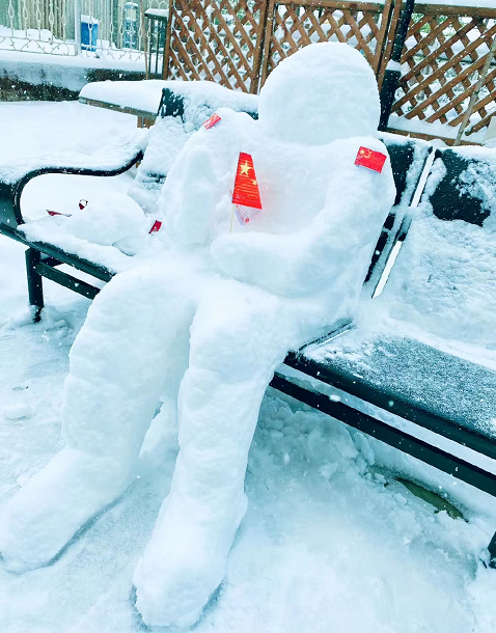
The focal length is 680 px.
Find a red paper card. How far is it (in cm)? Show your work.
Location: (246, 184)
Edges: (243, 152), (248, 205)
Span in pixels = √((248 - 243)² + (205 - 152)²) = 53 px
Actual span ≈ 13.3 cm
Distance from the camera = focal length × actual span / span in pixels = 680 × 13.3 / 53 = 170.6 cm
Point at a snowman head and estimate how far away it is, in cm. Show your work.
Location: (320, 97)
Edges: (258, 110), (376, 83)
Span in pixels = √((376 - 258)² + (110 - 83)²) = 121 px
Actual span ≈ 29.1 cm
Distance from the camera = focal length × actual span / span in pixels = 680 × 29.1 / 121 = 163.5 cm
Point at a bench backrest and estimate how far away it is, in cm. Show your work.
Location: (405, 197)
Edges: (372, 293), (413, 139)
Span in pixels = √((413 - 372)² + (293 - 139)²) = 159 px
Actual span ≈ 46.7 cm
Distance from the camera = focal length × actual span / span in pixels = 680 × 46.7 / 159 = 199.7 cm
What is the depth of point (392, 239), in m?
2.06
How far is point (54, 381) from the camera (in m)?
2.07
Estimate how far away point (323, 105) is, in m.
1.64
